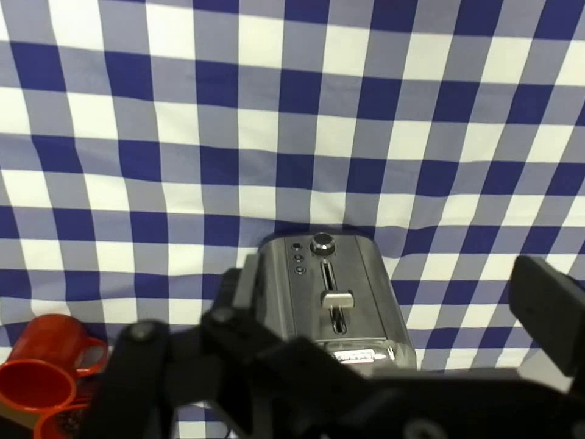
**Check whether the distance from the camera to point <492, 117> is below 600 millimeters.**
Yes.

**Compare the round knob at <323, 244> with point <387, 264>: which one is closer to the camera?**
round knob at <323, 244>

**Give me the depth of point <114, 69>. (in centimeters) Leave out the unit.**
41.9

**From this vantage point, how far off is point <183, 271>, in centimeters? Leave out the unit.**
54.8

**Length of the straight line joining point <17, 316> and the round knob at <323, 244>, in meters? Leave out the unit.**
0.397

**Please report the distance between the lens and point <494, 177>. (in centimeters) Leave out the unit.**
50.8

